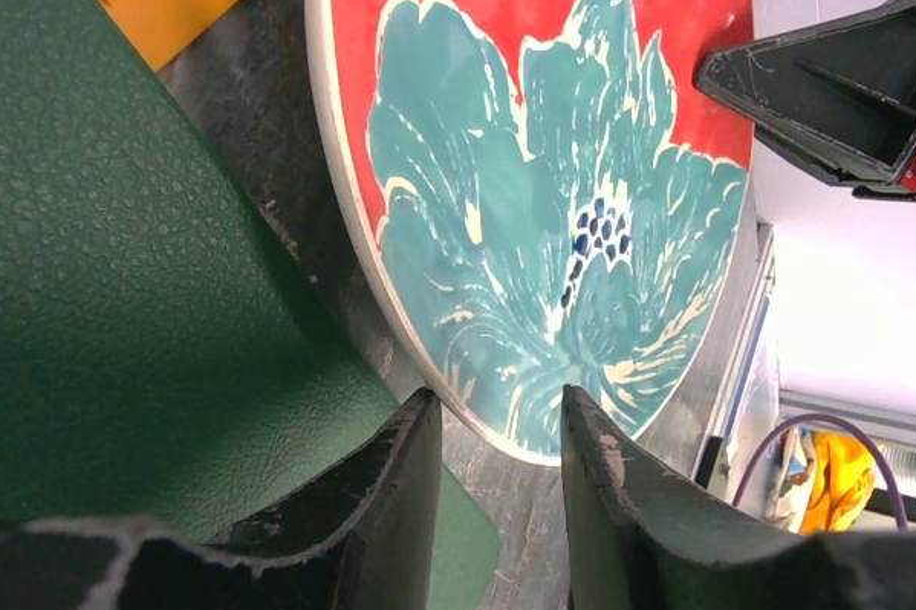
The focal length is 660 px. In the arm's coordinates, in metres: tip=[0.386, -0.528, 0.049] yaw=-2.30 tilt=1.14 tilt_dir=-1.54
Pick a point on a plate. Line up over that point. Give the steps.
Plate: pixel (539, 161)
Spot straight below the gripper: (474, 394)
Error right in the image ≈ 0.049 m
Error up in the image ≈ 0.053 m
Image right, in the arm's axes = (cos(yaw), sin(yaw)) = (cos(-2.30), sin(-2.30)) = (-0.666, -0.746)
Image up, in the arm's axes = (-sin(yaw), cos(yaw)) = (0.746, -0.666)
Move = error right * image right + error up * image up = 0.049 * (-0.666, -0.746) + 0.053 * (0.746, -0.666) = (0.007, -0.072) m
New position = tip + move = (0.386, -0.528) + (0.007, -0.072) = (0.393, -0.600) m
Distance to move = sqrt(0.007^2 + (-0.072)^2) = 0.072 m
Lined up before the move (within 0.02 m)? 0.072 >= 0.02, so no
